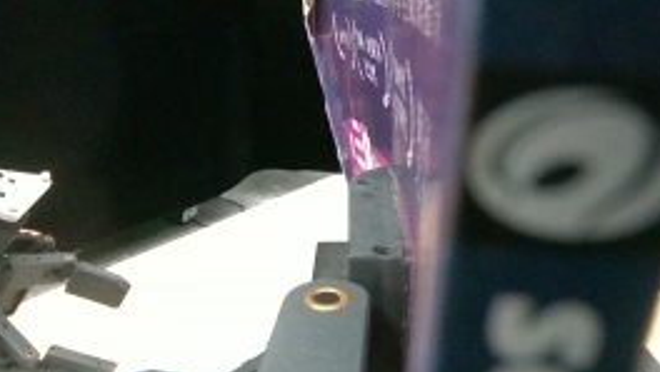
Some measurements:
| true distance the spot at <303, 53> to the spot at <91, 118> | 0.63 meters |
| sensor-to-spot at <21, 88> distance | 1.29 meters |
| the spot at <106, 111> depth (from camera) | 1.45 meters |
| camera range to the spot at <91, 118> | 1.44 meters |
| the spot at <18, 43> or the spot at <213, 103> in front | the spot at <18, 43> |
